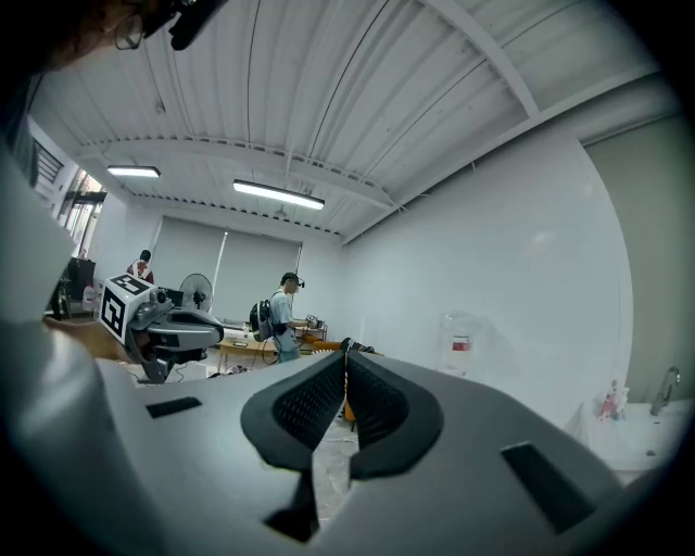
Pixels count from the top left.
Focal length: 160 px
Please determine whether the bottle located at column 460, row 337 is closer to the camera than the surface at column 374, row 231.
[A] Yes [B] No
[A] Yes
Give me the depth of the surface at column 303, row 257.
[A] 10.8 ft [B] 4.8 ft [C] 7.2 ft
[A] 10.8 ft
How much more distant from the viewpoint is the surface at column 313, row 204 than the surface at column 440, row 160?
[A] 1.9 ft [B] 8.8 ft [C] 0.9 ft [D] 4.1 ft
[A] 1.9 ft
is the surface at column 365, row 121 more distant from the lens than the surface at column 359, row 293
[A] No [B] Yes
[A] No
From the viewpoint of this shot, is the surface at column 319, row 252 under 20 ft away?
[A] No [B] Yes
[B] Yes
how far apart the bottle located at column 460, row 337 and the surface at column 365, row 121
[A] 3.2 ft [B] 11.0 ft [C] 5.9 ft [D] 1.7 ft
[C] 5.9 ft
